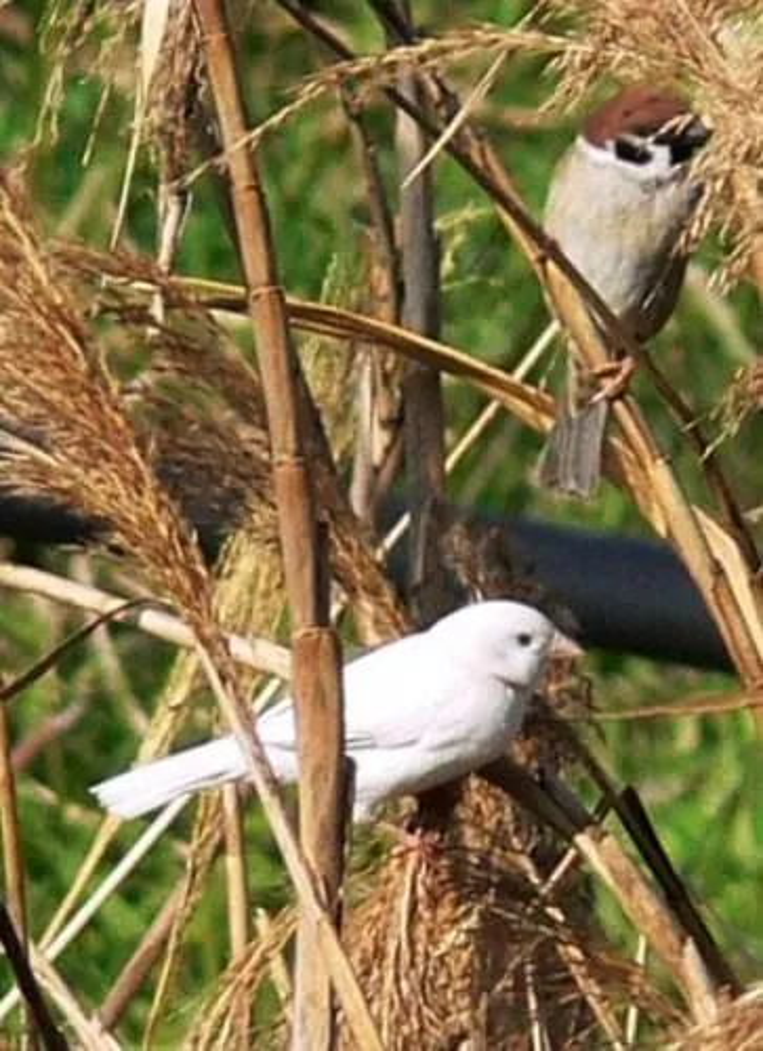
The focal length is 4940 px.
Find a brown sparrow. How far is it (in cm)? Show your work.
Position in the image: (619, 246)
Edges: (572, 495), (648, 87)
Size in pixels = √((648 − 572)² + (495 − 87)²) = 415 px
True size ≈ 14.1 cm
Distance = focal length × true size ÷ size in pixels = 4940 × 14.1 ÷ 415 = 167.8 cm
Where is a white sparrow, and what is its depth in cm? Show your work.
Position in the image: (387, 715)
Edges: (114, 812), (576, 648)
Size in pixels = √((576 − 114)² + (812 − 648)²) = 490 px
True size ≈ 11.1 cm
Distance = focal length × true size ÷ size in pixels = 4940 × 11.1 ÷ 490 = 111.9 cm
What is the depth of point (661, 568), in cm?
142.9
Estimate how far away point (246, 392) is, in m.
1.100
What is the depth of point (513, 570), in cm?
116.6
